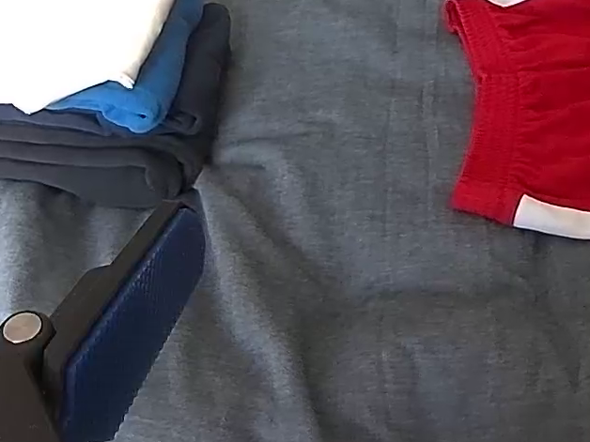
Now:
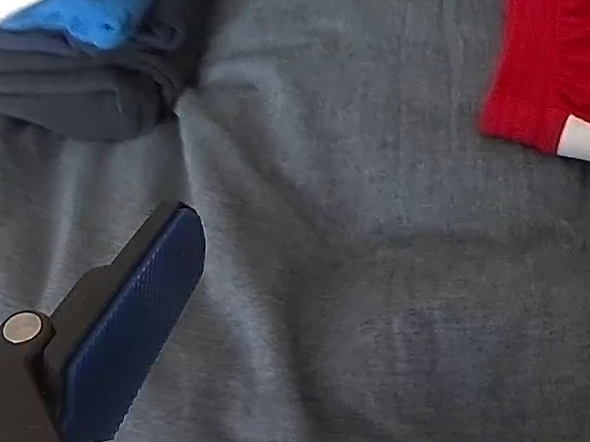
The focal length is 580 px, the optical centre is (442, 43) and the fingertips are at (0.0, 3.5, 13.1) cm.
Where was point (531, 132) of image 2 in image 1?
[492, 208]
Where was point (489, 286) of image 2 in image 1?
[457, 327]
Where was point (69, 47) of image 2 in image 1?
[100, 127]
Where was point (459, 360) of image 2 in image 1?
[433, 384]
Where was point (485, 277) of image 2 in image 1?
[453, 320]
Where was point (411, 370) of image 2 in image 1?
[396, 389]
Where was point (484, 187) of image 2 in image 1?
[454, 252]
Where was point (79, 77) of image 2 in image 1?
[109, 154]
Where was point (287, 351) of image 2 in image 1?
[301, 375]
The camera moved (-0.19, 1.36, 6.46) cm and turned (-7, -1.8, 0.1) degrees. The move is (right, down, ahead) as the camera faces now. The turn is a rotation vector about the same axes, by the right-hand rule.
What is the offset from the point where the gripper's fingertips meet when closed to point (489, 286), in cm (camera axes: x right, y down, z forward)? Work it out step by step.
In image 1: (457, 327)
Lens distortion: too large to triangulate
Depth ≈ 20.2 cm
Right of the camera ≈ 1.8 cm
Down from the camera ≈ 9.1 cm
Offset = (right, down, depth) − fingertips = (1.8, 9.1, 20.2) − (0.0, 3.5, 13.1) = (1.8, 5.6, 7.1) cm
Would closing now pinch that exact spot? no
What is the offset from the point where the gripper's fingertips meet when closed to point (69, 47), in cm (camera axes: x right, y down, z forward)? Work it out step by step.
In image 1: (100, 127)
Lens distortion: too large to triangulate
Depth ≈ 27.8 cm
Right of the camera ≈ -21.0 cm
Down from the camera ≈ 0.2 cm
Offset = (right, down, depth) − fingertips = (-21.0, 0.2, 27.8) − (0.0, 3.5, 13.1) = (-21.0, -3.3, 14.7) cm
Would closing now pinch that exact spot? no
